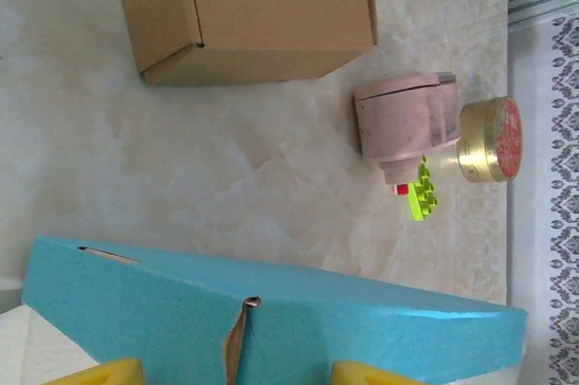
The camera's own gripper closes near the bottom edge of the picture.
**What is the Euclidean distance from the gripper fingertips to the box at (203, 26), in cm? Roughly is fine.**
15

